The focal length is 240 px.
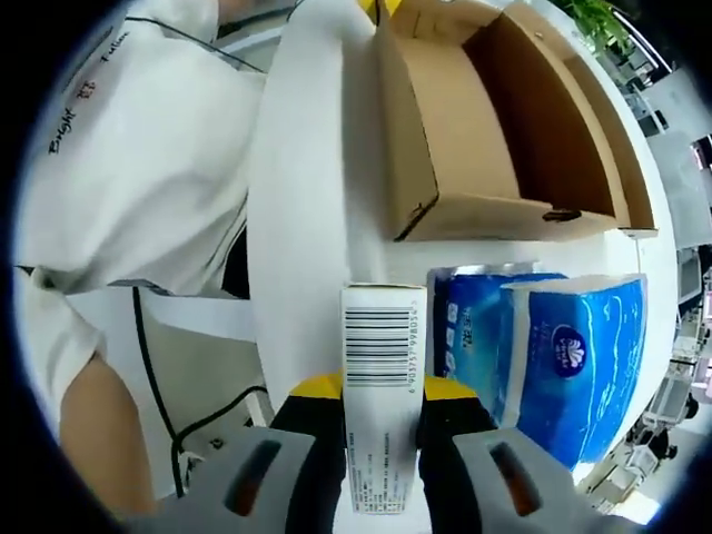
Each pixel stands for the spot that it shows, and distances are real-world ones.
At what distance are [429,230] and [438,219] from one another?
2.4 cm

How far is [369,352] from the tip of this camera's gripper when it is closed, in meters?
0.06

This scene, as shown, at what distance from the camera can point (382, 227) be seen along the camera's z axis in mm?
171

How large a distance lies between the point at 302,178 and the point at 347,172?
1.43 inches

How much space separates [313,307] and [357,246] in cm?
5.5

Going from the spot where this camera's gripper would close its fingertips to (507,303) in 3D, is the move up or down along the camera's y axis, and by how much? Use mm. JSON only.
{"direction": "up", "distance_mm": 41}

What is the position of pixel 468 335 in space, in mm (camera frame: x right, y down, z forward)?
(57, 39, 131)

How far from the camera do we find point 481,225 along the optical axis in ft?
0.40

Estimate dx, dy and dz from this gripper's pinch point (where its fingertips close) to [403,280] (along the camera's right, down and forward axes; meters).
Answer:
(0.009, -0.049, 0.043)

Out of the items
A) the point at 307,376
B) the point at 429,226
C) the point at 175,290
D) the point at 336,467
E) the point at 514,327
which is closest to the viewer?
the point at 336,467

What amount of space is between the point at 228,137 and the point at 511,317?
282 mm

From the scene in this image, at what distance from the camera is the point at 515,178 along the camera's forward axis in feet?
0.60

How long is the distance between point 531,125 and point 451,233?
0.538 ft

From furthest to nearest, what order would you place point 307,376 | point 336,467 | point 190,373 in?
1. point 190,373
2. point 307,376
3. point 336,467

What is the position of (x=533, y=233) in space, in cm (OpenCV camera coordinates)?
(11.5, -2.8, 14.2)

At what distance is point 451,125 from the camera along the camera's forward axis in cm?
18.0

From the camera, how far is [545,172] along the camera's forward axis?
163 millimetres

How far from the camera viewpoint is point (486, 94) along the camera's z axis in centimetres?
18.7

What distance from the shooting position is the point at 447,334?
15.6cm

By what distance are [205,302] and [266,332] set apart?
0.16 meters

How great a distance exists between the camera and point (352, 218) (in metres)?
0.17

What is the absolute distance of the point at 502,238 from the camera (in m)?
0.17

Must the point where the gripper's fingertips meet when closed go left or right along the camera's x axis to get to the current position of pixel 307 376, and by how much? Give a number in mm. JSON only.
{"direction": "left", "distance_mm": 63}

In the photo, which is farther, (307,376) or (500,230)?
(307,376)

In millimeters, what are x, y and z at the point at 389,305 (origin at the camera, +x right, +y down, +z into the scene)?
(5, 11, 74)

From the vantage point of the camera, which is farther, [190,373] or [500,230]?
[190,373]

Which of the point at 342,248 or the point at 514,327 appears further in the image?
the point at 342,248
